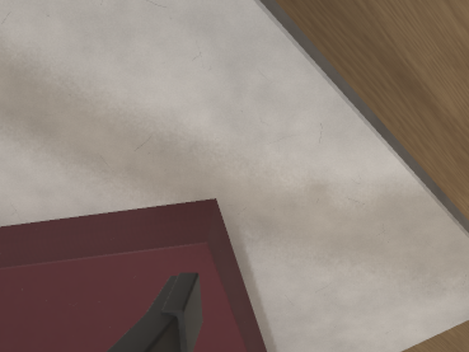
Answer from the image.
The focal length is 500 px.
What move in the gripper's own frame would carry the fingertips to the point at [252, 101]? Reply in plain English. Looks like 4.5cm left, 3.8cm up and 14.9cm forward.
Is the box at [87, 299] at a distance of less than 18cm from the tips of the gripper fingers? no
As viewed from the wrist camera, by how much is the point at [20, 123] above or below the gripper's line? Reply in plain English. Moving 2.3cm up aligns it.
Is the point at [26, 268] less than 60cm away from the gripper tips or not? yes
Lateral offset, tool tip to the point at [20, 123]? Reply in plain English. 18.9cm left.
